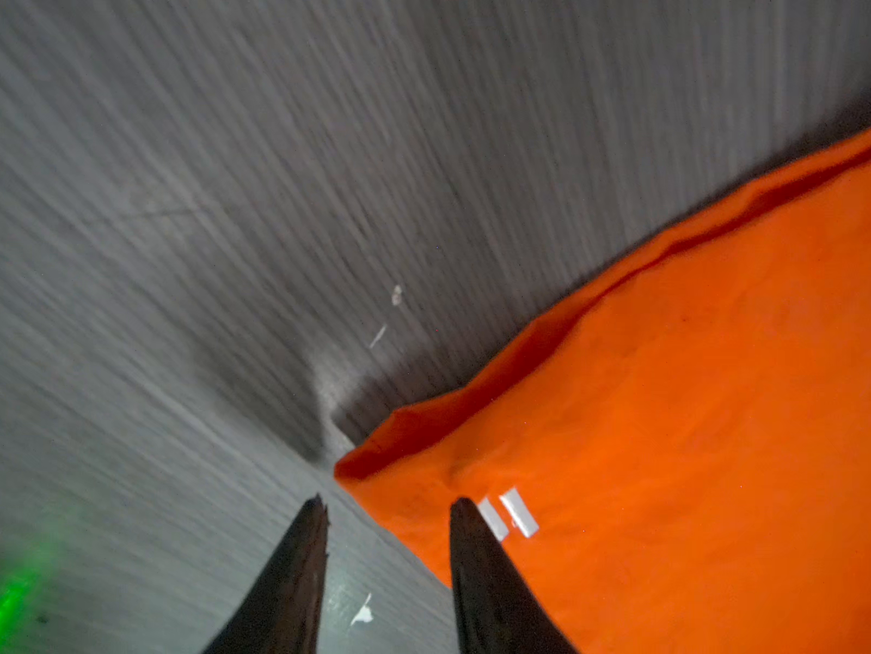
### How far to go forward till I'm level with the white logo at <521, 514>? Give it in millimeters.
16

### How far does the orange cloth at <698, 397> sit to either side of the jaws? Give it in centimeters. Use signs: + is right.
9.4

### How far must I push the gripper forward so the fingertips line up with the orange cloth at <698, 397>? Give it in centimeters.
2.4

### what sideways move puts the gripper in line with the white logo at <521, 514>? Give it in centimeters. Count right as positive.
4.5

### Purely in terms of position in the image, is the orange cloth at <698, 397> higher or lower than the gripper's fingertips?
higher

